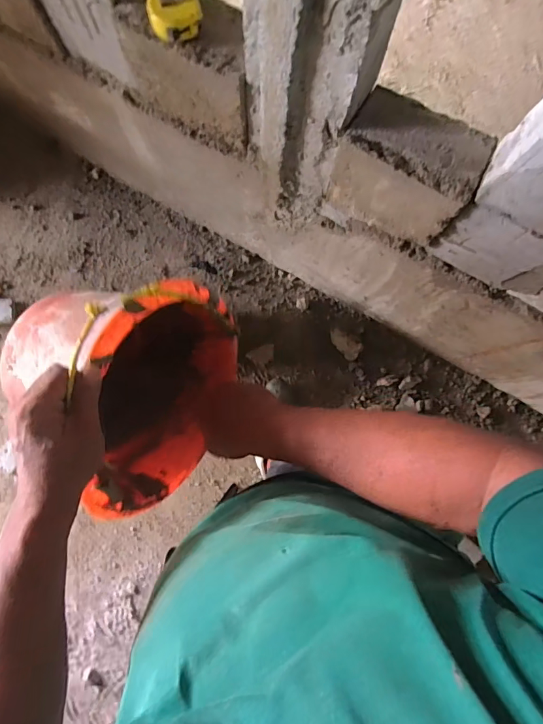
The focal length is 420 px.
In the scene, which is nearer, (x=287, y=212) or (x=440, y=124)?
(x=440, y=124)

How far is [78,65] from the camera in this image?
84.6 centimetres

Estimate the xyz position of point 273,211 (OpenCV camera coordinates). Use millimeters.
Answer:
(3, -344, 975)

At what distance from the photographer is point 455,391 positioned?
1.32 meters

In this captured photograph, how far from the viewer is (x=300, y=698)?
20.6 cm

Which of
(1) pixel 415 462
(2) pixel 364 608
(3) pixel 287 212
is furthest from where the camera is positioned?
(3) pixel 287 212

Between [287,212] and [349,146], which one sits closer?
[349,146]

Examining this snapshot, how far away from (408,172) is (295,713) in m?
0.65

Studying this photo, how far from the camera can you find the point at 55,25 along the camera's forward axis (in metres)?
0.76

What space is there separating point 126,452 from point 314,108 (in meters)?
0.56

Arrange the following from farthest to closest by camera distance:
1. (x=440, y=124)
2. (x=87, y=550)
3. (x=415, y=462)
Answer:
(x=87, y=550) > (x=440, y=124) > (x=415, y=462)

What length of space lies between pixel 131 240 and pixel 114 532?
0.92m

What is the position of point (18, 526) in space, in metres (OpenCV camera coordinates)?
(-0.203, 0.132, 0.331)

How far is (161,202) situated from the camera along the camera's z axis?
52.68 inches

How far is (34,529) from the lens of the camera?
12.93 inches

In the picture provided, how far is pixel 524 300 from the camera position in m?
0.80

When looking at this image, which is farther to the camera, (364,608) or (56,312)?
(56,312)

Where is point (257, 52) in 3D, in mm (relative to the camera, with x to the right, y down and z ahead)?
(-20, -411, 569)

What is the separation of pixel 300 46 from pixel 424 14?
1.21 meters

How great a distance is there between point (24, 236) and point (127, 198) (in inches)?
13.86

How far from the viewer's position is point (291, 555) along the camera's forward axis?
0.30 metres

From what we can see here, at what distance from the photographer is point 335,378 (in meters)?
1.29

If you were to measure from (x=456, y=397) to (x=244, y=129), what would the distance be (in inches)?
38.65
